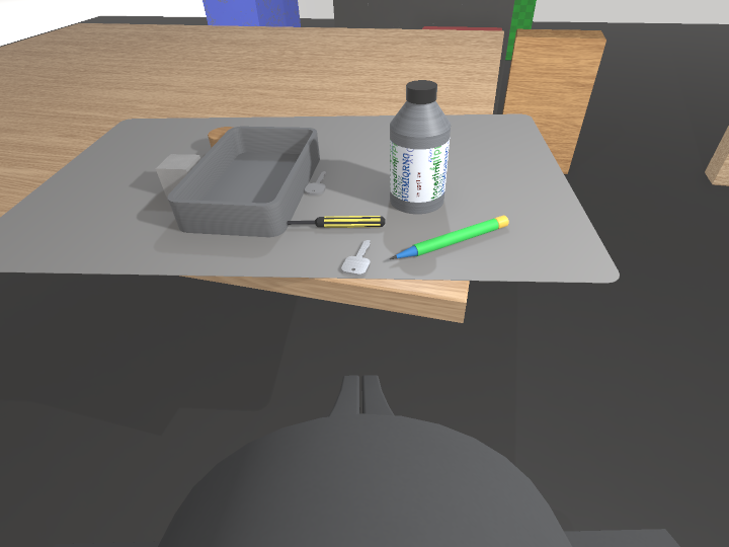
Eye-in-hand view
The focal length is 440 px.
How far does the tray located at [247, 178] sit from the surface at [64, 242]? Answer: My estimate is 8.3 in.
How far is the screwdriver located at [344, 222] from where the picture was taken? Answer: The depth is 18.0 in.
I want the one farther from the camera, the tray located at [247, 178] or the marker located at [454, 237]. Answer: I'd go with the tray.
